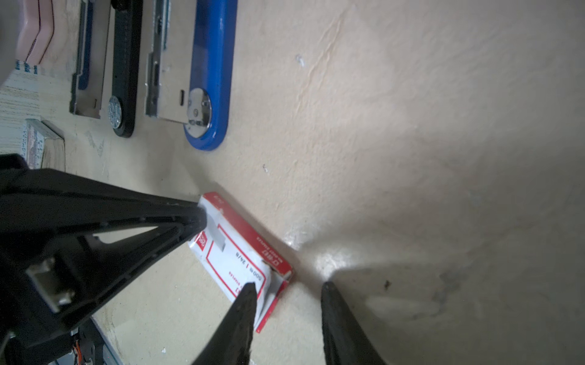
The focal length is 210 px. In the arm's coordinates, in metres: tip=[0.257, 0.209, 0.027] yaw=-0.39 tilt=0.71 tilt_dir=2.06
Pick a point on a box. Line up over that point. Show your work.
Box: at (236, 255)
Where the gripper would land: (300, 284)
Offset right in the picture ~ -0.036 m
Offset up in the picture ~ 0.010 m
Picture right, in the arm's axes = (cos(yaw), sin(yaw)) = (cos(-0.39), sin(-0.39)) = (0.925, -0.380)
Picture up, in the arm's axes = (-sin(yaw), cos(yaw)) = (0.380, 0.925)
Move = offset right * picture right + offset up * picture up = -0.036 * (0.925, -0.380) + 0.010 * (0.380, 0.925) = (-0.029, 0.023) m
New position = tip + move = (0.257, 0.209) + (-0.029, 0.023) = (0.228, 0.232) m
Length of the move = sqrt((-0.029)**2 + 0.023**2) = 0.037 m
Lined up to begin with (within 0.02 m)? 0.037 >= 0.02, so no
